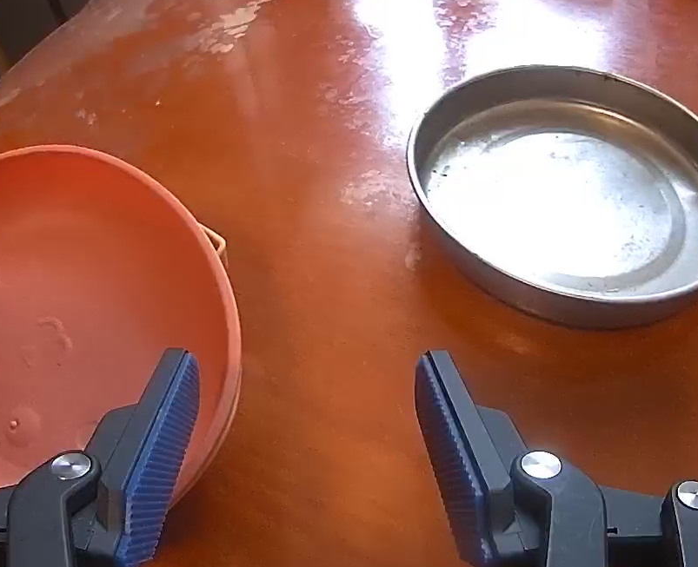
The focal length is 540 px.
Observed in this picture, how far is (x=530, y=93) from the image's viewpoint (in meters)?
0.23

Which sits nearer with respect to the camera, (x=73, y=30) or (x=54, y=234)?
(x=54, y=234)

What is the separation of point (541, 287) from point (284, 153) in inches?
5.39

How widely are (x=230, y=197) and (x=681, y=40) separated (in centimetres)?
30.0

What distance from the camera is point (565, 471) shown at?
0.08m

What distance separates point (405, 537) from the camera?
0.13 metres

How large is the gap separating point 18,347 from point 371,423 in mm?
122

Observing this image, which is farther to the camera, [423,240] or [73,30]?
[73,30]

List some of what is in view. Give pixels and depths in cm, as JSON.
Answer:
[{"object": "round table", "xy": [322, 81], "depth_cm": 27.4}, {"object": "shallow steel pan", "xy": [579, 194], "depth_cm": 20.1}]

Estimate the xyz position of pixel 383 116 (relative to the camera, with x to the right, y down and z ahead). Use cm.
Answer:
(1.7, -7.9, 24.8)

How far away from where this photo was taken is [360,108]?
253 mm

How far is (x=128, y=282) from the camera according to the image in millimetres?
169

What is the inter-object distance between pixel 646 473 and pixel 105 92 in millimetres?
341

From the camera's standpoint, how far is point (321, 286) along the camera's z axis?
0.19 m

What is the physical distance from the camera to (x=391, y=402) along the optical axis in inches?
6.26

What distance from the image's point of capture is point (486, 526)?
0.245ft

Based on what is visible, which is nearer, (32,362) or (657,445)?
(657,445)

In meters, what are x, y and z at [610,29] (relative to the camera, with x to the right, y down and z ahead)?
(0.172, -0.158, 0.287)
